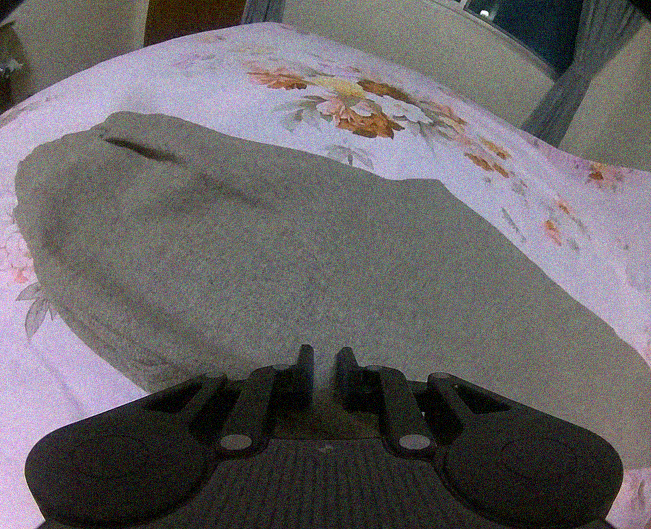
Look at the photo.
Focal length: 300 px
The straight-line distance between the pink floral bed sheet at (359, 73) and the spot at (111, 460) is 770 mm.
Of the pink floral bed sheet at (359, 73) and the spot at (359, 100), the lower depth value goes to the spot at (359, 100).
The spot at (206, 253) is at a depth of 167 mm.
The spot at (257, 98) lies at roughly 348 mm from the camera.
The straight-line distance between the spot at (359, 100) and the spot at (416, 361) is 419 mm.
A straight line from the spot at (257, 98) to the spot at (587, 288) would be 559 mm long.
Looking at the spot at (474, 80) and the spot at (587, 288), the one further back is the spot at (474, 80).
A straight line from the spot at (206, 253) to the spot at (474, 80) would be 1972 mm long.
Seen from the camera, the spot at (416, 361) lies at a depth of 172 mm.
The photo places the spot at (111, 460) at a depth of 44 mm.
